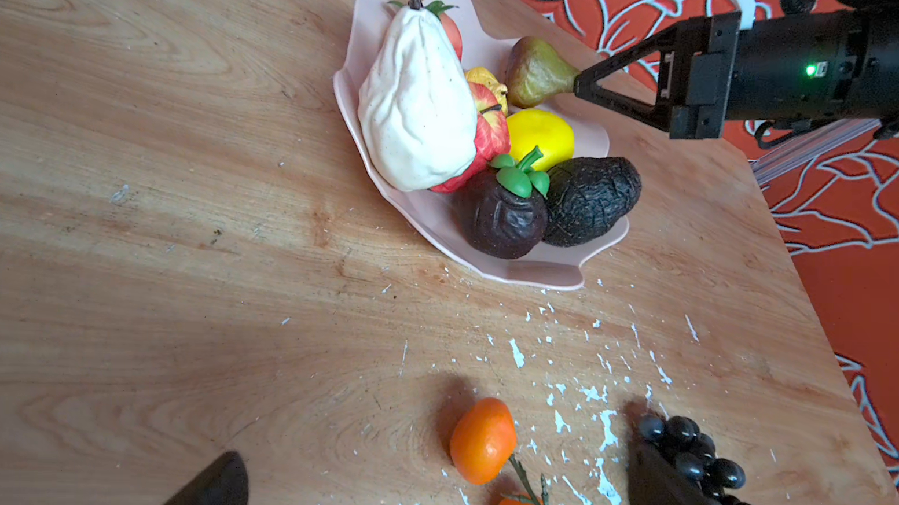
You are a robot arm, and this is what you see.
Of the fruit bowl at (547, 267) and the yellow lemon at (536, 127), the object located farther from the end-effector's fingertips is the yellow lemon.
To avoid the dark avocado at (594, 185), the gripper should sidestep left.
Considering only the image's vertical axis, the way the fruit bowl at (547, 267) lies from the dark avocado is down.
